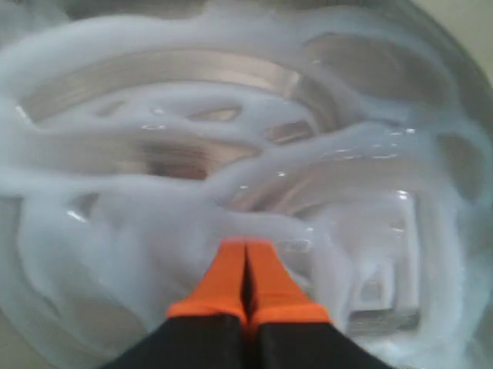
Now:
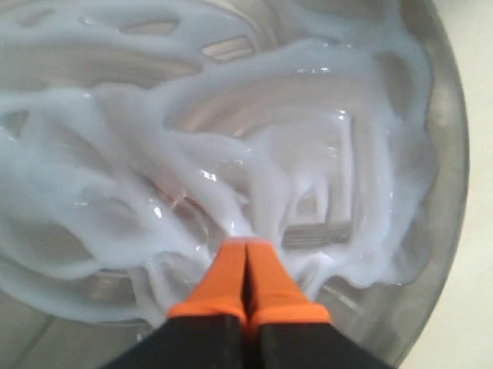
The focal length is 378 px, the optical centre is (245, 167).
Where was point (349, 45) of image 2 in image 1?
[410, 126]
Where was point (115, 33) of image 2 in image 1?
[181, 121]
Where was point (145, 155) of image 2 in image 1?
[204, 236]
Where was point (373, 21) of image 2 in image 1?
[435, 103]
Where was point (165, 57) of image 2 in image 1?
[227, 141]
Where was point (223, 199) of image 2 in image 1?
hidden
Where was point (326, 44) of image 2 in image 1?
[386, 127]
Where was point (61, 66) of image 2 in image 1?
[130, 152]
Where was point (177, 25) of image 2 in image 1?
[239, 112]
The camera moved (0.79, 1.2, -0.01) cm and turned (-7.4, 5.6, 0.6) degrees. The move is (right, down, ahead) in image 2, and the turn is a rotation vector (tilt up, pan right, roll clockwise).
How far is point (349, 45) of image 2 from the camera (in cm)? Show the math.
Match in image 1: (410, 126)
Lens distortion: small
With the camera's turn undone = (410, 126) rotated by (7.4, -5.6, -0.6) degrees = (370, 77)
Shift in y = 77 − 45 = 32 px
Pixels from centre = 77 − 167 = -90 px
Depth = (focal length × move down − pixels from centre × move ahead) / shift = (378 × 1.2 − (-90) × (-0.01)) / 32 = (453.6 − 0.9) / 32 = 452.7 / 32 = 14.1 cm
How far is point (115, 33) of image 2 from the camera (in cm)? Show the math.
Match in image 1: (181, 121)
Lens distortion: small
With the camera's turn undone = (181, 121) rotated by (7.4, -5.6, -0.6) degrees = (139, 70)
Shift in y = 70 − 33 = 37 px
Pixels from centre = 70 − 167 = -97 px
Depth = (focal length × move down − pixels from centre × move ahead) / shift = (378 × 1.2 − (-97) × (-0.01)) / 37 = (453.6 − 0.97) / 37 = 452.63 / 37 = 12.2 cm
